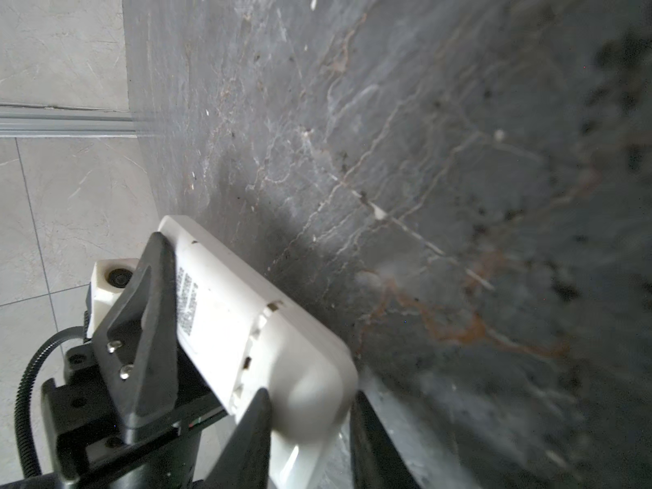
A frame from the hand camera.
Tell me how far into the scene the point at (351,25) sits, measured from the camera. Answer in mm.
The depth is 82 mm.
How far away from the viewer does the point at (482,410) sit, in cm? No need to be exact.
Maybe 7 cm.
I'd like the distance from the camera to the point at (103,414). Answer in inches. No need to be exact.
The depth is 5 in.
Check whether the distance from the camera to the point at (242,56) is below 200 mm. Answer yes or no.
yes
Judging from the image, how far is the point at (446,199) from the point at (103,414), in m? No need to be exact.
I get 0.17 m.
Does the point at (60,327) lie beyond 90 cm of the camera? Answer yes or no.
no
